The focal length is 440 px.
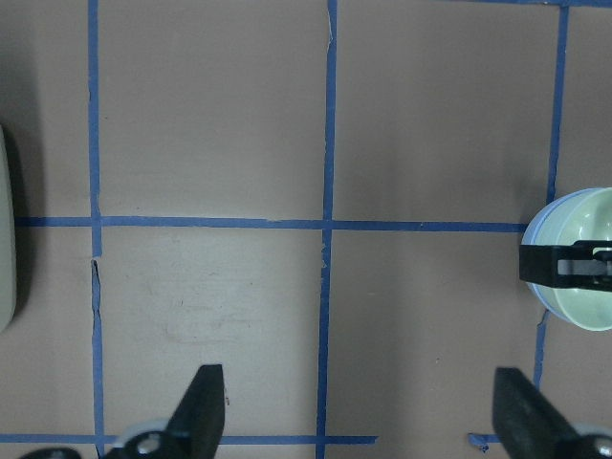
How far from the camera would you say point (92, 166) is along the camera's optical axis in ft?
1.506

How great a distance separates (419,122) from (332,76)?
0.103 meters

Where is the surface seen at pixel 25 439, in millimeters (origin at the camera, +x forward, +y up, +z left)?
(485, -229, 312)

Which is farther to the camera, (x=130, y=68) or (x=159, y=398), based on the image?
(x=159, y=398)

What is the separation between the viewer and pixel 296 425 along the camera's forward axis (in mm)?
492

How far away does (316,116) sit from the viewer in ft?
1.511

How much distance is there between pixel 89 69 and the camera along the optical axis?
45.0 cm

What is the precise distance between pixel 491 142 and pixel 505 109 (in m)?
0.037

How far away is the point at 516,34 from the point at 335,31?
7.43 inches

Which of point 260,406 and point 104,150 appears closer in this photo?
point 104,150

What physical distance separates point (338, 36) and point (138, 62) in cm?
20.5

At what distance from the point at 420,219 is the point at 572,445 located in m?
0.378

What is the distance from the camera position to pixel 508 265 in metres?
0.481

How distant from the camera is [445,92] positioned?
1.516ft

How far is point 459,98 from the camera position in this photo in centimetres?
46.3

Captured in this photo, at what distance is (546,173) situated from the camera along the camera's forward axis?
47.3 centimetres

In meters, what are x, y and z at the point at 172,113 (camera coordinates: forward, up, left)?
(0.456, 0.122, 0.140)

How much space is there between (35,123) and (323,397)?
0.419 meters

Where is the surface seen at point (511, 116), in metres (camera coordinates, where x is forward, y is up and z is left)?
(0.466, 0.121, -0.213)

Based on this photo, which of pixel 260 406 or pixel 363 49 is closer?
pixel 363 49

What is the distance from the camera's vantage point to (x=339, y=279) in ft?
1.567
